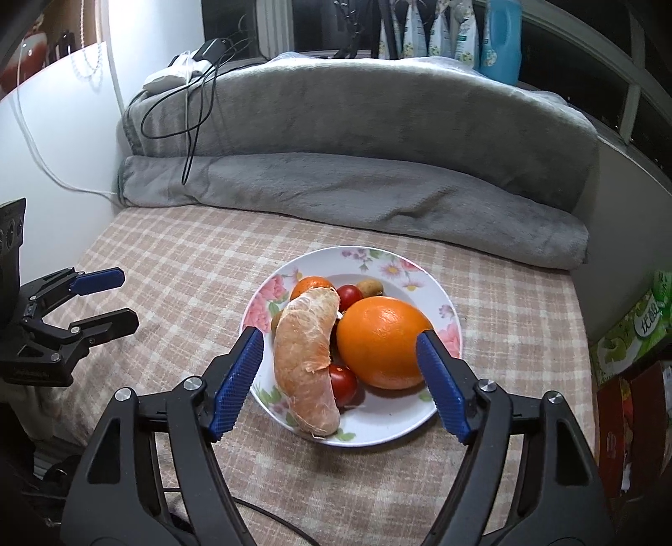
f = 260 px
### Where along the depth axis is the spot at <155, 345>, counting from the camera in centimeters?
The spot at <155, 345> sits about 21.4 centimeters away.

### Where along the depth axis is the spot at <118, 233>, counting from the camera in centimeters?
The spot at <118, 233> sits about 35.5 centimeters away.

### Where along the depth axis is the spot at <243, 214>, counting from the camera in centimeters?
The spot at <243, 214> sits about 35.8 centimeters away.

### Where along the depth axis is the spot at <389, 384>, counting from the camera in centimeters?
The spot at <389, 384> sits about 15.6 centimeters away.

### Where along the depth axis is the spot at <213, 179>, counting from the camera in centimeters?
The spot at <213, 179> sits about 34.9 centimeters away.

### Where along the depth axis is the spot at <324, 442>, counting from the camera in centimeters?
The spot at <324, 442> sits about 13.7 centimeters away.

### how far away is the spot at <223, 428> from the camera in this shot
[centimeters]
6.5 centimeters.

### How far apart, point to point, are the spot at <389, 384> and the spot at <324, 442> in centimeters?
I get 5.8 centimeters.

